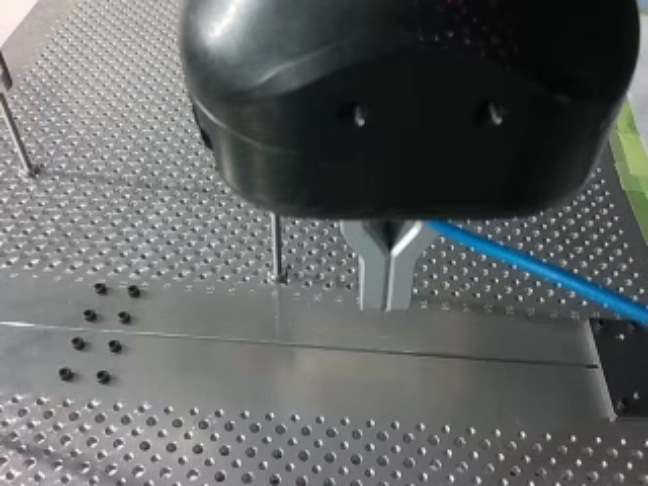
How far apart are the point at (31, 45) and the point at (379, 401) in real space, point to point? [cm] Around 69.2 centimetres.
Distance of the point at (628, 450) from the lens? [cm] 47.7 centimetres from the camera.
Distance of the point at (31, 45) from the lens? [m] That's 0.853 metres.
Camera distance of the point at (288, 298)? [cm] The depth is 57.1 centimetres.
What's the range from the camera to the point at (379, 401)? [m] That's 0.499 metres.
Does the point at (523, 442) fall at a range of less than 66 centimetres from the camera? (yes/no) Yes
